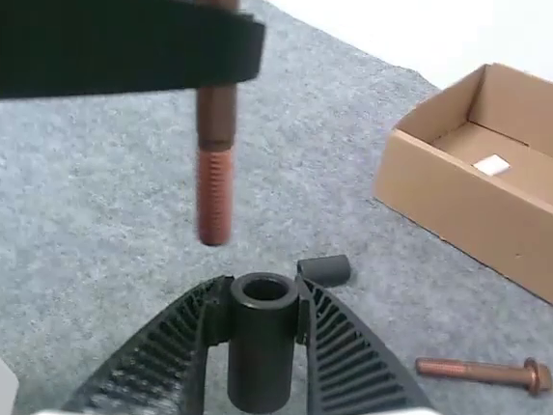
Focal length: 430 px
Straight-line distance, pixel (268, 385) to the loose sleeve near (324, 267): 16.5 centimetres.
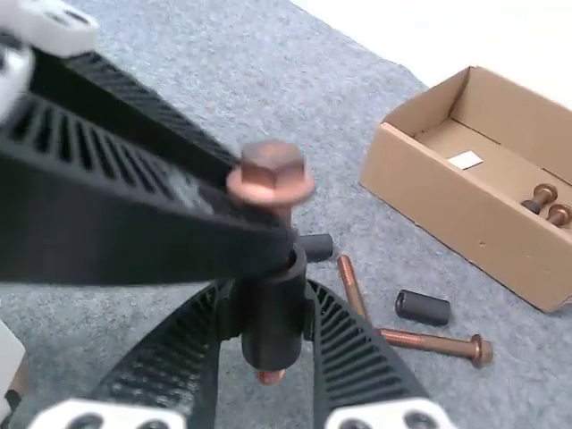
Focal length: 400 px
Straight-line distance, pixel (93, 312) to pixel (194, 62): 31.9 centimetres.
